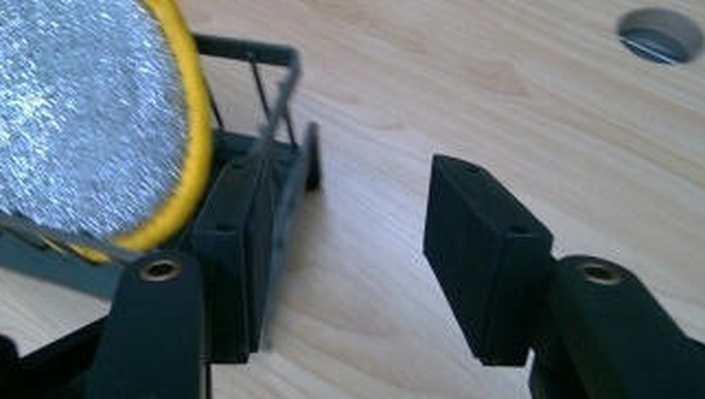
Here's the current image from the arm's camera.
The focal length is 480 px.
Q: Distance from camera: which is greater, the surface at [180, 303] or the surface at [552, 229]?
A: The surface at [552, 229]
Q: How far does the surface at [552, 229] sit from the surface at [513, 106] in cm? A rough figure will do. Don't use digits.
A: Eight centimetres
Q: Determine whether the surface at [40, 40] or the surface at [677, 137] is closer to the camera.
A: The surface at [40, 40]
